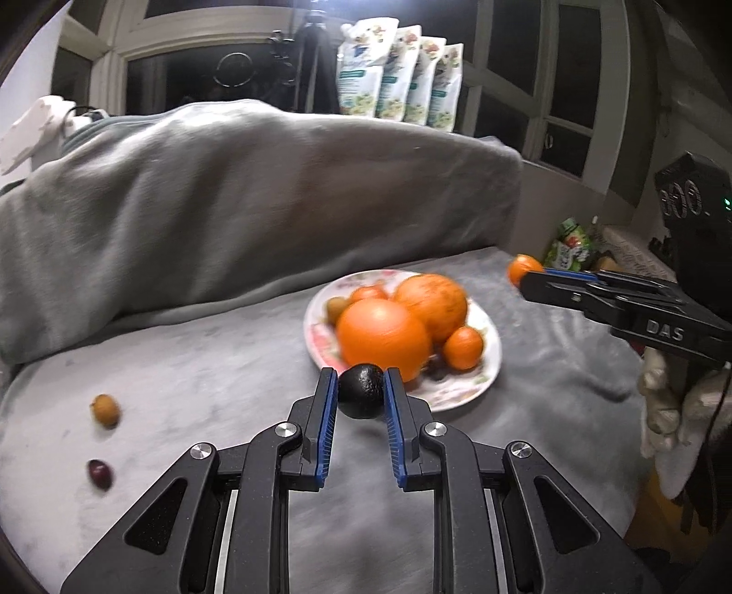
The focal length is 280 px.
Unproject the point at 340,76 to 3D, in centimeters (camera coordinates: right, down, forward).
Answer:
(-3.6, -41.4, 38.9)

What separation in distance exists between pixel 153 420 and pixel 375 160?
0.334 metres

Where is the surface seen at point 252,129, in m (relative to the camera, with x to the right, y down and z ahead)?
(-0.098, -0.158, 0.206)

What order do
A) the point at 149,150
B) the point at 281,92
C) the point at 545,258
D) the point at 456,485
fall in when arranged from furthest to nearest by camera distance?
the point at 545,258, the point at 281,92, the point at 149,150, the point at 456,485

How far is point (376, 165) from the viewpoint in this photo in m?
0.289

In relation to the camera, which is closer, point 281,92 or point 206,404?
point 206,404

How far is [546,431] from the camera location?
0.188 meters

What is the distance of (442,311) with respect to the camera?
0.763 feet

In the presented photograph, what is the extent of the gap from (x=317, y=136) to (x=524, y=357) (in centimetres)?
31.1

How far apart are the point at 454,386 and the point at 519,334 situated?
0.143m

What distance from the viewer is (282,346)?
250 mm

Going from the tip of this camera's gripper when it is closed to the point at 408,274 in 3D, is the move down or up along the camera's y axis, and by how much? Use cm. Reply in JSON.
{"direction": "up", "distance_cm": 6.8}

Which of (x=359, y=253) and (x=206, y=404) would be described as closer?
(x=206, y=404)

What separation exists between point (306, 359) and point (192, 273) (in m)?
0.155

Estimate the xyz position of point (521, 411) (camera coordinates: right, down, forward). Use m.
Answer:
(0.143, 0.096, 0.207)

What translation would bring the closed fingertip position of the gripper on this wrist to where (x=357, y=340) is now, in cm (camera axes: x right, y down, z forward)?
(-0.2, -0.9, 6.9)

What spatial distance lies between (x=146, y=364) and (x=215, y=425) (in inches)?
4.00

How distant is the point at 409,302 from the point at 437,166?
0.687ft

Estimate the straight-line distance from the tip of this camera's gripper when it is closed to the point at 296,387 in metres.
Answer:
0.106

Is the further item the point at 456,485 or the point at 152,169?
the point at 152,169

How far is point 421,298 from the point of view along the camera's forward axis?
23.9 cm

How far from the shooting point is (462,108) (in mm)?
1134

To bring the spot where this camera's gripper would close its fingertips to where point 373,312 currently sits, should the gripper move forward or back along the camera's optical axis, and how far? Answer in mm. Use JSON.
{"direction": "forward", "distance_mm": 76}

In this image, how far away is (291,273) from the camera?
12.64 inches

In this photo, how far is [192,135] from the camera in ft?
0.592

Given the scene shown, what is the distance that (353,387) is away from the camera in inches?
4.69

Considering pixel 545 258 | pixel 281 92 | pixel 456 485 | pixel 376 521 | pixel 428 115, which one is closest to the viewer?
pixel 456 485
